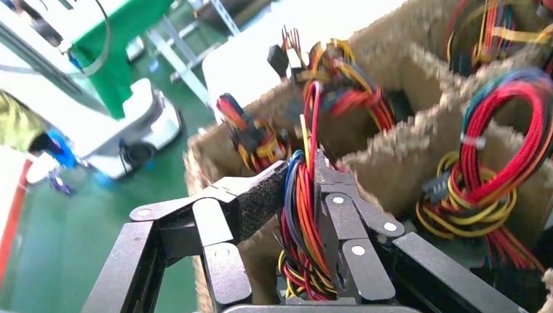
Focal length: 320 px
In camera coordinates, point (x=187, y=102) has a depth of 214 cm.
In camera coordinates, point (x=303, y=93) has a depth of 27 cm.
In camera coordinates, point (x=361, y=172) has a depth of 23 cm.
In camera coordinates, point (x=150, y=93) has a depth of 183 cm.
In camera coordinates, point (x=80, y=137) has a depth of 177 cm.
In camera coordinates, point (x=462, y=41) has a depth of 27 cm.
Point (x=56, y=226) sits 204 cm from the camera.
